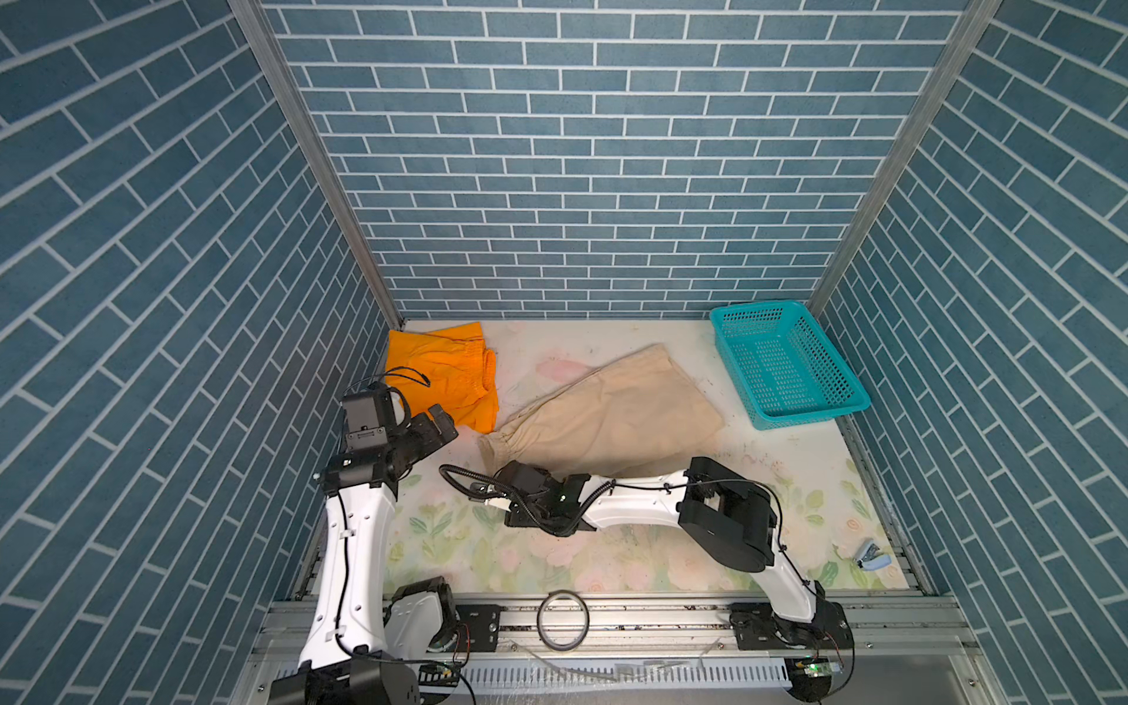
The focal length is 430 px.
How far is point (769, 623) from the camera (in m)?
0.75
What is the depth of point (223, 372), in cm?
67.6
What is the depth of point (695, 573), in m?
0.82
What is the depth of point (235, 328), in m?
0.70
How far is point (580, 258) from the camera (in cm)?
112.2
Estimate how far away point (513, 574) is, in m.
0.81
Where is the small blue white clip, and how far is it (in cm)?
(866, 560), 81.4 cm
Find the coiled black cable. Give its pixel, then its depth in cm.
(587, 608), 77.5 cm
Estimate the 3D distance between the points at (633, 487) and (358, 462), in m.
0.35
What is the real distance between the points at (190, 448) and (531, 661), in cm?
61.4
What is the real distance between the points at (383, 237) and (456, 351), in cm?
33.6
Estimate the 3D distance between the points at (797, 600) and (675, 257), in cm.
79.5
